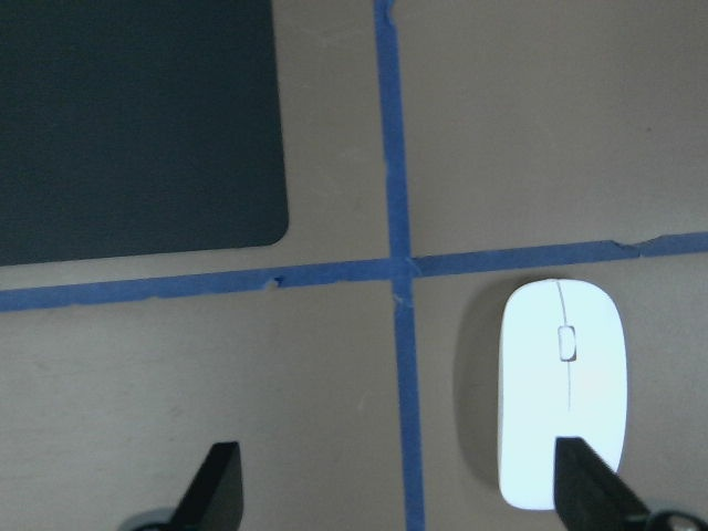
measured fingertip distance to the mouse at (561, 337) - 11cm
